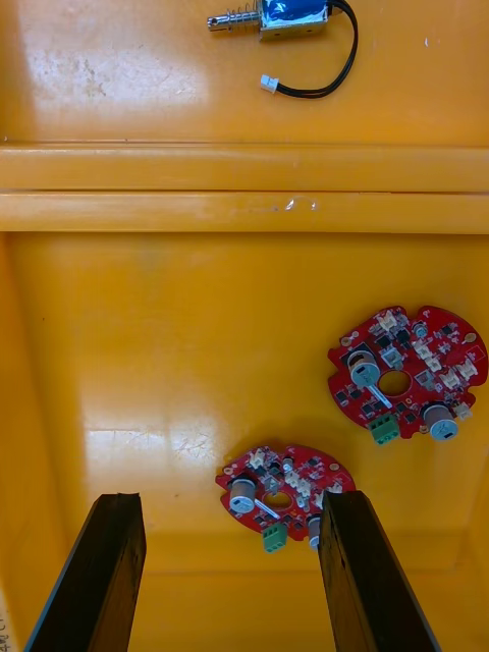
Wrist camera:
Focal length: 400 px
Input: As seen in the photo, which lies farther from the camera: point 214,478 or point 119,17? Answer in a sentence.
Output: Comparing how far point 214,478 and point 119,17 are from the camera, the farther is point 214,478.
Input: Which is farther away in this picture, point 283,448 or point 56,17? Answer in a sentence.
Output: Of the pair point 283,448 and point 56,17, the one farther out is point 283,448.
Input: If you stretched a string from point 447,134 straight to point 106,424, how long would it be? In m, please. Roughly is fine. Answer in a sentence.
Output: The estimated distance from point 106,424 to point 447,134 is 0.26 m.
Input: Point 283,448 to point 214,478, how far? In m, please. Roughly is fine. Answer in a sentence.
Output: The Euclidean distance from point 283,448 to point 214,478 measures 0.05 m.
